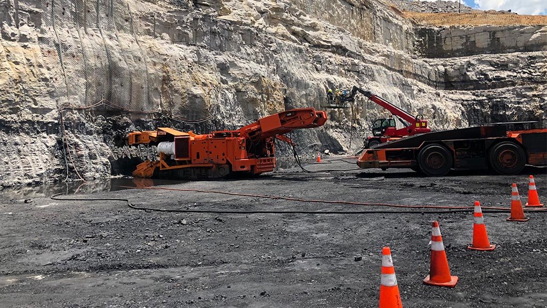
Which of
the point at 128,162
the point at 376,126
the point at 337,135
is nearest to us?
the point at 128,162

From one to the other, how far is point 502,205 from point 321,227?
3.59 metres

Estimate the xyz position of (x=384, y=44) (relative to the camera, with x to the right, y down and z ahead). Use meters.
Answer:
(11.11, -11.03, 41.91)

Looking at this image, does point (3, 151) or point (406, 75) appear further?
point (406, 75)

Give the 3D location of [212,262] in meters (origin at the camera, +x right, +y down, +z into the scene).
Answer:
(-0.74, 1.31, 5.04)

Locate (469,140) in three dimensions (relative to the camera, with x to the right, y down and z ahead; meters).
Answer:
(6.15, -0.44, 13.10)

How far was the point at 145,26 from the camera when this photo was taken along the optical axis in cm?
2156

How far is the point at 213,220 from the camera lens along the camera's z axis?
7230 mm

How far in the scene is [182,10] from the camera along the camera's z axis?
23031 mm

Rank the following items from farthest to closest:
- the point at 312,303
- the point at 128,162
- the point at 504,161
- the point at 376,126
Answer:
the point at 376,126 → the point at 128,162 → the point at 504,161 → the point at 312,303

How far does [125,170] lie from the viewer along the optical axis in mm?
17172

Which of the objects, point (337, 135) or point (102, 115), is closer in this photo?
point (102, 115)

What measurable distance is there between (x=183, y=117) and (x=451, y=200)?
14498 mm

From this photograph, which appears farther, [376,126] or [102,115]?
[376,126]

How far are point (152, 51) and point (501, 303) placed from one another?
65.1 ft

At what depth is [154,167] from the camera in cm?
1582

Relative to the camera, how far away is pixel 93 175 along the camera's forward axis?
51.9ft

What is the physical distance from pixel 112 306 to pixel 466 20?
54886mm

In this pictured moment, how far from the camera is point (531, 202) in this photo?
7328 mm

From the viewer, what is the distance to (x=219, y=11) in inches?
1029

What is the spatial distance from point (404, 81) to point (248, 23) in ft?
63.0

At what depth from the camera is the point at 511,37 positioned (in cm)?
4453

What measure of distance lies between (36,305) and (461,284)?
395 centimetres
